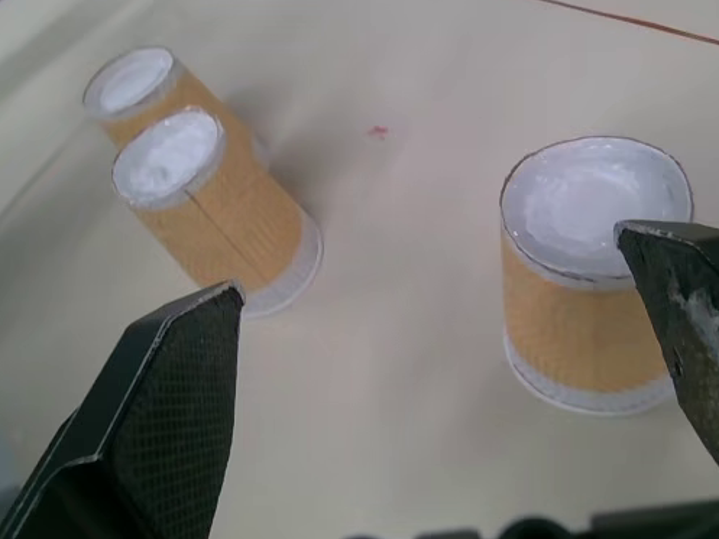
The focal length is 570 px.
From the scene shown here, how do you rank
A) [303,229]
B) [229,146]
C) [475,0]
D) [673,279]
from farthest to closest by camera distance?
1. [475,0]
2. [303,229]
3. [229,146]
4. [673,279]

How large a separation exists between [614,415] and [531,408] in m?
0.029

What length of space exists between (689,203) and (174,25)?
418 mm

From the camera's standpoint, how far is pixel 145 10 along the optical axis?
1.558 ft

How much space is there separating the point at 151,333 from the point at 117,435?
0.052ft

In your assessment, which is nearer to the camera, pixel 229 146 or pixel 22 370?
pixel 229 146

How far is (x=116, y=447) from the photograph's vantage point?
0.203ft

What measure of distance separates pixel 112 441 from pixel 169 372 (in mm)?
14

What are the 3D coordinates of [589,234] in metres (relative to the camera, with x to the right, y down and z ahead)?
(0.065, -0.010, 0.159)

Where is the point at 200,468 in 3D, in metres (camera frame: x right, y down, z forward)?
(-0.021, 0.027, 0.078)

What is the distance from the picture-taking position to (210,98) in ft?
0.987

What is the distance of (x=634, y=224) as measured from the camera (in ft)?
0.332

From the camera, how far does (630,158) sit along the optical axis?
0.167m

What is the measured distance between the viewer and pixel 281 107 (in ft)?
1.153

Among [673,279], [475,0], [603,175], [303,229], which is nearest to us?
[673,279]

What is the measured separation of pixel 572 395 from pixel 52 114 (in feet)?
1.329

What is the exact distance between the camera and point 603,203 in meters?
0.163

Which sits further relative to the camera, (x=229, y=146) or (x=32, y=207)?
(x=32, y=207)

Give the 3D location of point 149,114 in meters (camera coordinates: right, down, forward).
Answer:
(-0.100, -0.074, 0.272)

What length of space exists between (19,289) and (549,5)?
35.5 centimetres

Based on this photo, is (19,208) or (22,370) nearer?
(22,370)

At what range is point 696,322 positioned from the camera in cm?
7.6

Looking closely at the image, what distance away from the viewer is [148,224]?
0.241 metres
